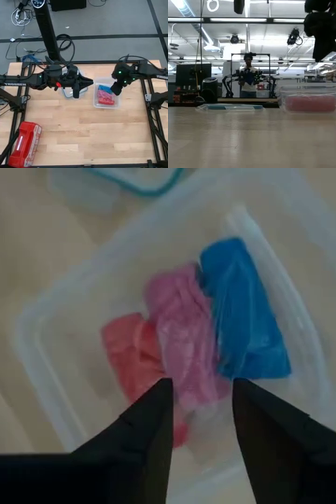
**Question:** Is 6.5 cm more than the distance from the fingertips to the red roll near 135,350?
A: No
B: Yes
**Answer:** A

